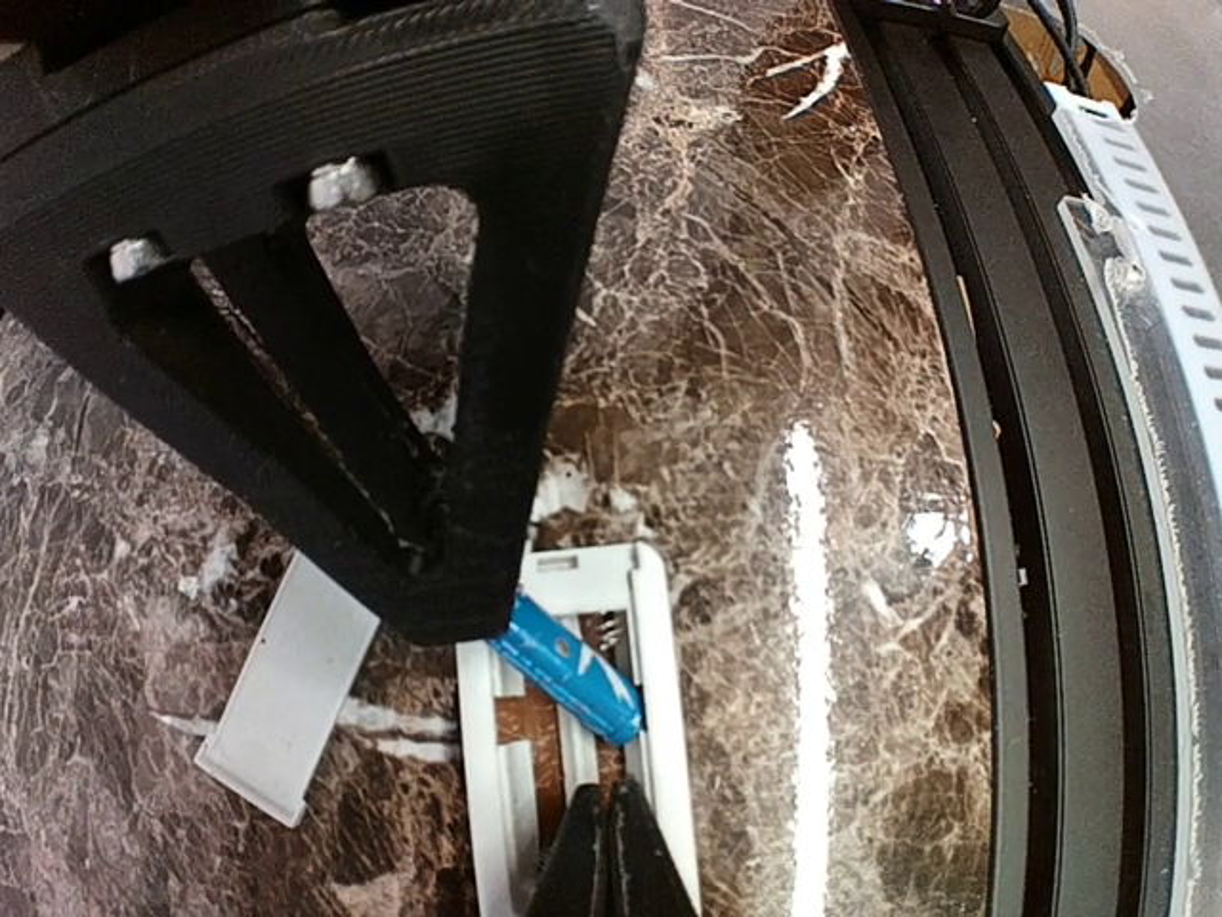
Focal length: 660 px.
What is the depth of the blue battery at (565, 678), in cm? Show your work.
Physical size: about 1.0 cm
Opposite edges: (550, 697), (591, 648)
Size in pixels = sqrt((591 - 550)^2 + (697 - 648)^2) = 64 px
Depth = focal length * physical size / size in pixels = 660 * 1.0 / 64 = 10.3 cm
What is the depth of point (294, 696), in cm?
11.7
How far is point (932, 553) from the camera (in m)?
0.126
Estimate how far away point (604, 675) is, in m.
0.102
